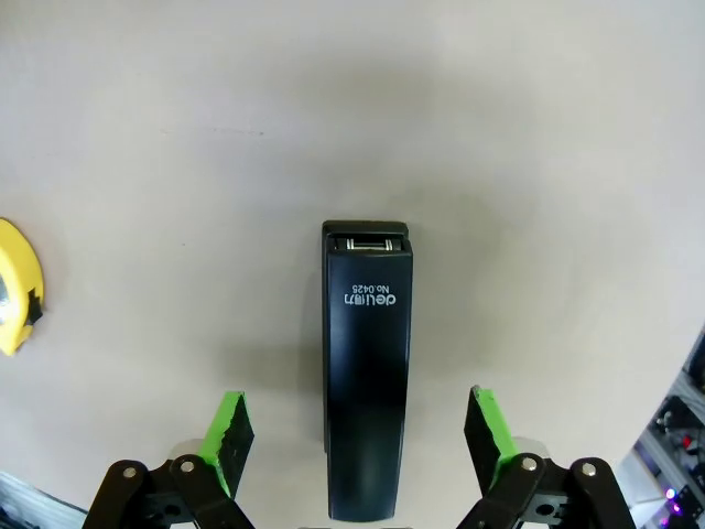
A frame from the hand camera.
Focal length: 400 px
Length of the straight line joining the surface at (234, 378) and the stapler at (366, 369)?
Roughly 8.0 centimeters
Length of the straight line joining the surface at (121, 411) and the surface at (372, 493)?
Roughly 14.4 centimeters
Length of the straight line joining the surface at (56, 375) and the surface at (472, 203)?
Roughly 23.3 centimeters
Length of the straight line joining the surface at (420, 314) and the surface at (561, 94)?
Roughly 11.2 centimeters
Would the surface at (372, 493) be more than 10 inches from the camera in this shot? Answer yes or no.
No
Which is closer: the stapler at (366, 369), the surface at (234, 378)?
The stapler at (366, 369)
